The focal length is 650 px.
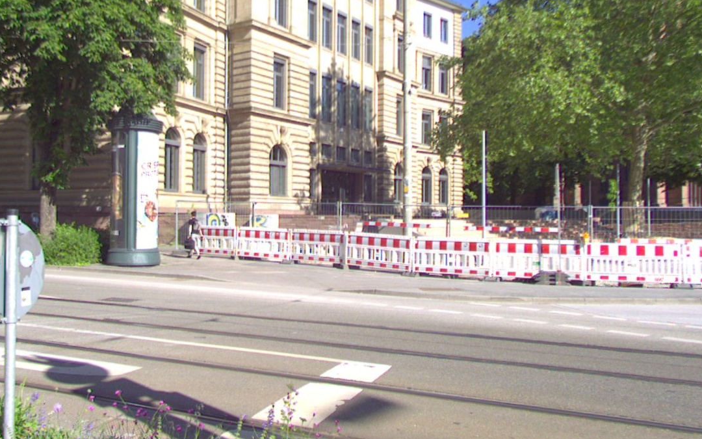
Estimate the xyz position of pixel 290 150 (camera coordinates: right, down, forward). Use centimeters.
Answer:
(-341, -377, 3644)

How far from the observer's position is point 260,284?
15766 millimetres

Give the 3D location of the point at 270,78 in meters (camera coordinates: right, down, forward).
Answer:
(-4.37, -7.45, 34.75)

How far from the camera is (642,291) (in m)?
15.5

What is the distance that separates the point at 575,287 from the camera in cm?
1645

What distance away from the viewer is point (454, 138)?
3267cm

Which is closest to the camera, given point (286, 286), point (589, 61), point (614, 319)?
point (614, 319)

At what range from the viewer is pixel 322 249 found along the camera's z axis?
2511cm

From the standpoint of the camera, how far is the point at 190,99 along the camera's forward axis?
1230 inches

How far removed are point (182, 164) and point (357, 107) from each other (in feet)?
55.4

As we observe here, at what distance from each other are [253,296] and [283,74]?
25.6m

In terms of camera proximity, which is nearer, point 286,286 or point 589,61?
point 286,286

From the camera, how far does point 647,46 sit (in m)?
28.6

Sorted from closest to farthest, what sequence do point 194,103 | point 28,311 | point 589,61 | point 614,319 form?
point 28,311
point 614,319
point 589,61
point 194,103

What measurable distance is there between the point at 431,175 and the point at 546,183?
75.8 feet

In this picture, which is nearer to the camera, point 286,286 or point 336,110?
point 286,286

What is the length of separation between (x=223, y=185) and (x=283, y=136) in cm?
429

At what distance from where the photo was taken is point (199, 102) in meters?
32.3

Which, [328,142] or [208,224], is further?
[328,142]

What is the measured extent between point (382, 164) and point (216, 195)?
15.9 meters

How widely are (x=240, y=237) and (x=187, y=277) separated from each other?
1061 cm

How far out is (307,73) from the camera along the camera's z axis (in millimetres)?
37901

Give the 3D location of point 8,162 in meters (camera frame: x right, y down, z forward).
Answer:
(-15.40, -2.47, 27.20)
